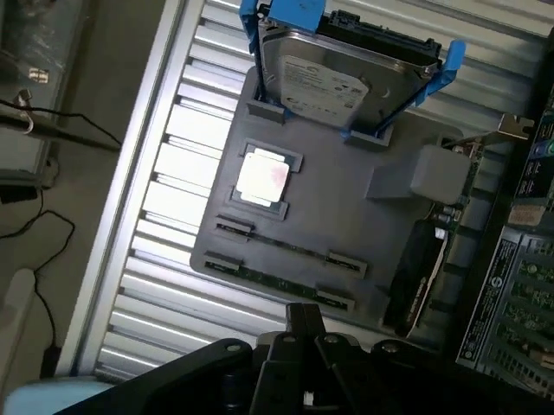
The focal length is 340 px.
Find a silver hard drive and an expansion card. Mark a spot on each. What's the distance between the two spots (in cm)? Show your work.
Silver hard drive: pixel (332, 82), depth ≈ 22.0 cm
Expansion card: pixel (424, 260), depth ≈ 25.6 cm
Difference across the image ≈ 14.3 cm
Depth difference = 25.6 - 22.0 = 3.6 cm
Distance = √(difference across the image² + depth difference²) = √(14.3² + 3.6²) = 14.7 cm
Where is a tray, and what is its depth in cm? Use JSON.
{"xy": [346, 216], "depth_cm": 32.5}
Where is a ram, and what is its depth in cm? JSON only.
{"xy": [275, 280], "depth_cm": 32.6}
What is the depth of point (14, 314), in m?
1.220
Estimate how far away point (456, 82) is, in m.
0.330
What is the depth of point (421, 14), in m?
0.330
